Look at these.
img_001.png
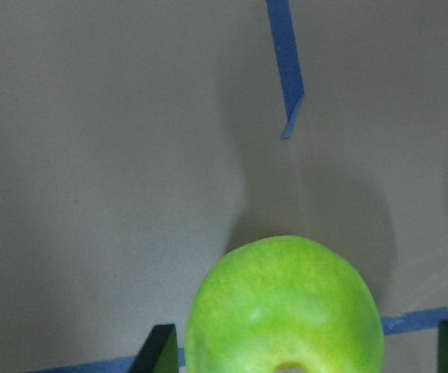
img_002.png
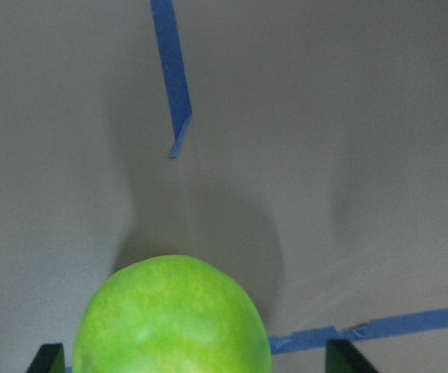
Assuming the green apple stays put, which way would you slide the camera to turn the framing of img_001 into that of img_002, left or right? Right
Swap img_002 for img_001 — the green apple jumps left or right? Right
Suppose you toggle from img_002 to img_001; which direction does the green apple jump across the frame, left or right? Right
